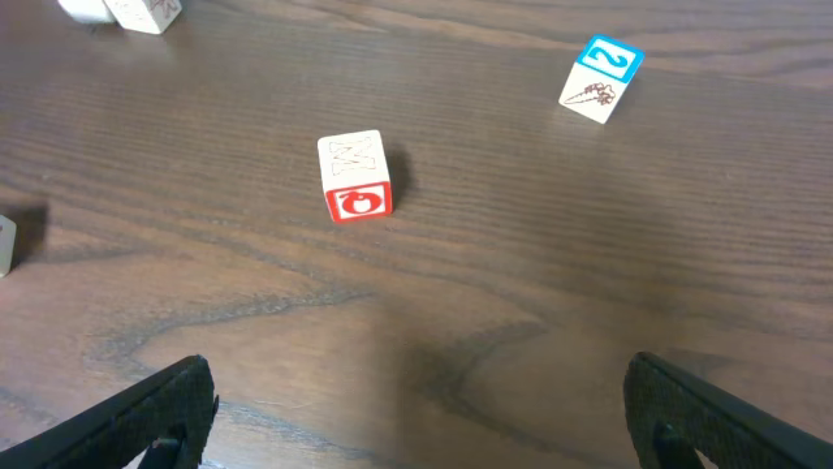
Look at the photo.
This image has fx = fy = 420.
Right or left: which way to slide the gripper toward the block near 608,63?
Right

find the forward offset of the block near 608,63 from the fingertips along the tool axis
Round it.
17cm

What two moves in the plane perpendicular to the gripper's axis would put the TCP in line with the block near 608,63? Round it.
Right by 10cm and up by 6cm

